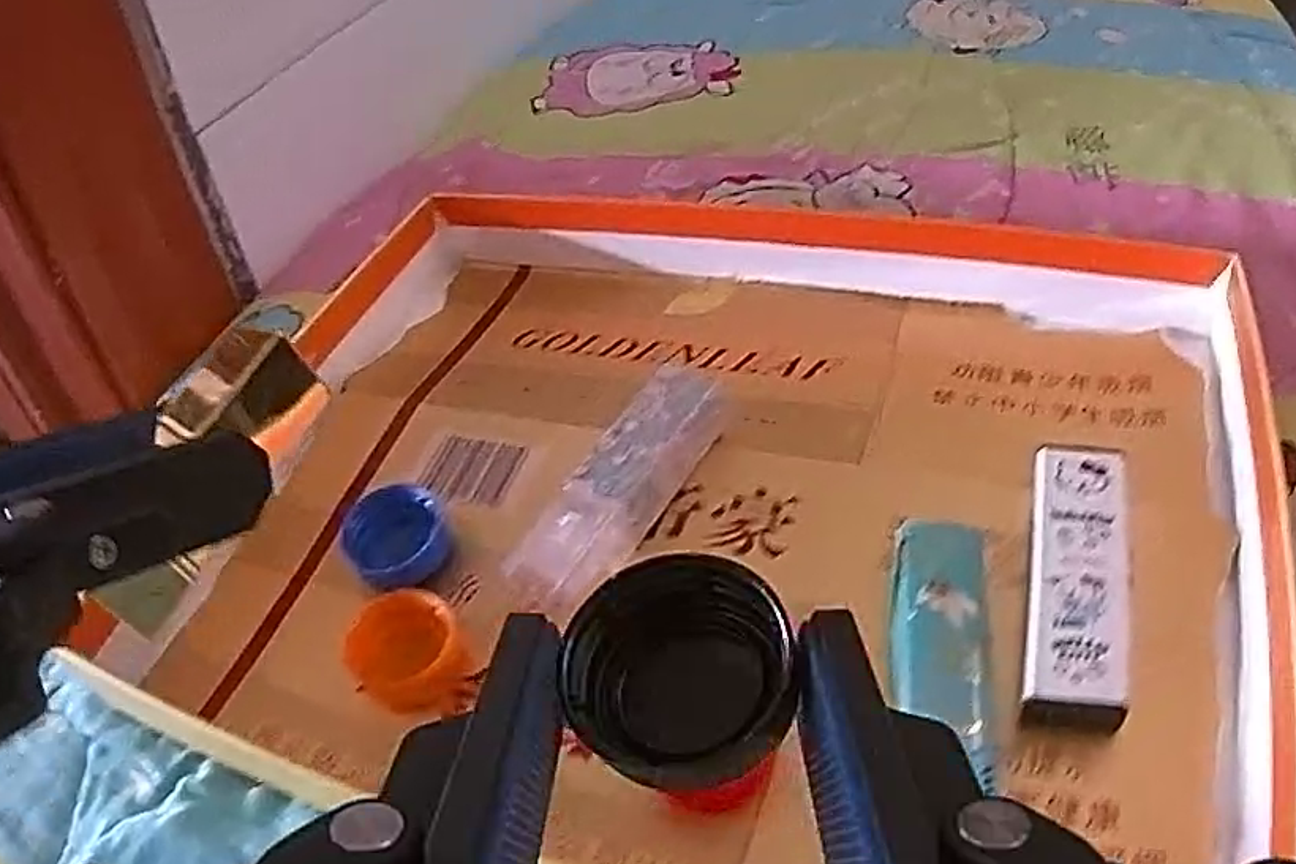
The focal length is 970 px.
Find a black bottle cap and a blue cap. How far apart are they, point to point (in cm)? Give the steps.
Black bottle cap: at (680, 678), depth ~ 11.8 cm
Blue cap: at (399, 531), depth ~ 27.2 cm
Gap in the image plane ~ 8.3 cm
Depth gap = 27.2 - 11.8 = 15.4 cm
Distance = sqrt(gap in the image plane**2 + depth gap**2) = sqrt(8.3**2 + 15.4**2) = 17.5 cm
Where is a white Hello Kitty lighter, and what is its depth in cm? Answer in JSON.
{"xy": [1078, 586], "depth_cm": 21.7}
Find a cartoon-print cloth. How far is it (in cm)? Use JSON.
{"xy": [1012, 78], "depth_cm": 47.2}
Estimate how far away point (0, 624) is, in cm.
8.9
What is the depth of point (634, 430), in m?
0.267
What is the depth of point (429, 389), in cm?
32.4
